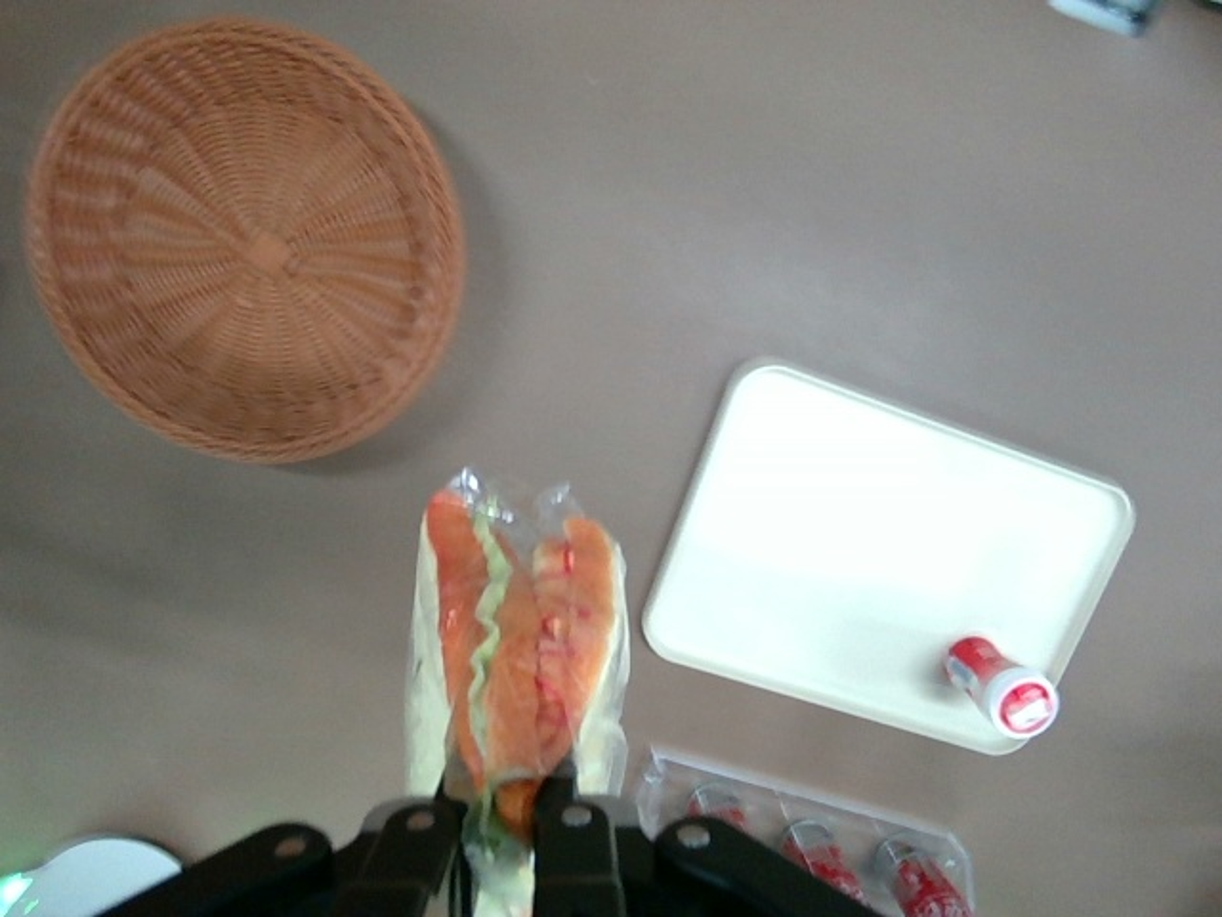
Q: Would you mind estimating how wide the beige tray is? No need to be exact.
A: around 266 mm
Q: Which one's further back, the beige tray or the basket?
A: the beige tray
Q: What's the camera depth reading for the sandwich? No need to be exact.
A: around 156 mm
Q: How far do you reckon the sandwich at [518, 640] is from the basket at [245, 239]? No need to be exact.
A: around 500 mm
